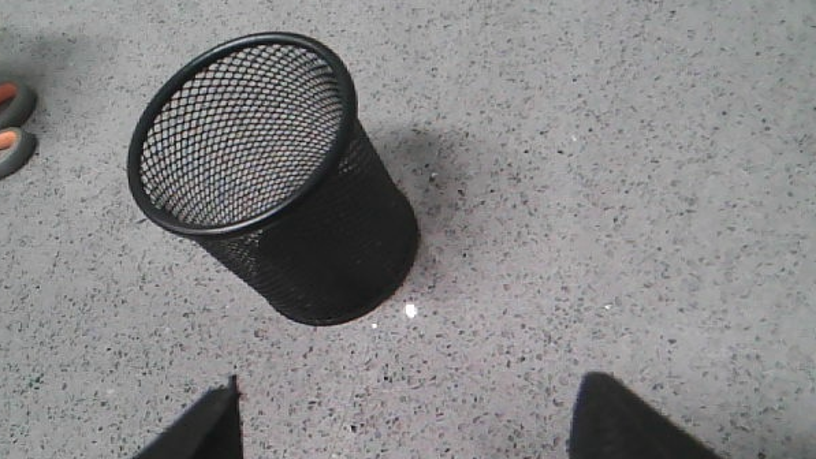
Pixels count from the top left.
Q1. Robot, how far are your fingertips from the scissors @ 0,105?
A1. About 0.444 m

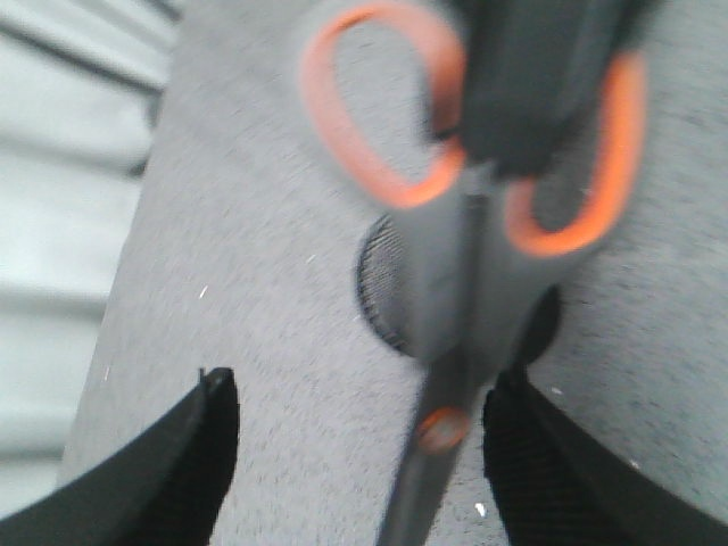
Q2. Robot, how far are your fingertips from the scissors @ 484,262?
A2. About 0.042 m

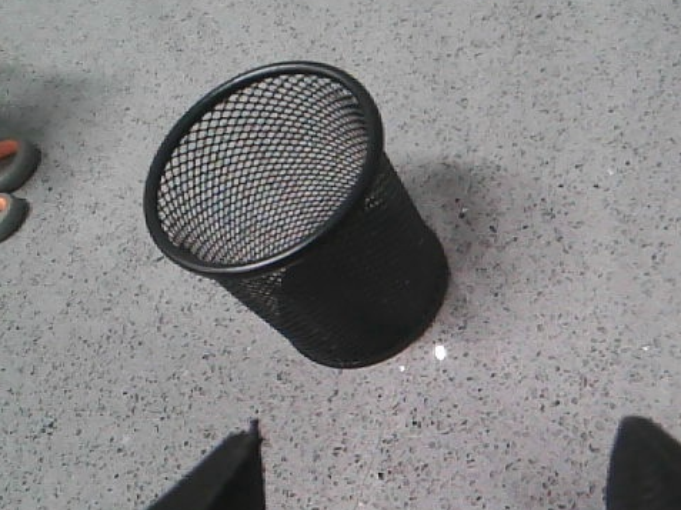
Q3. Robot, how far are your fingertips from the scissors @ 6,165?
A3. About 0.424 m

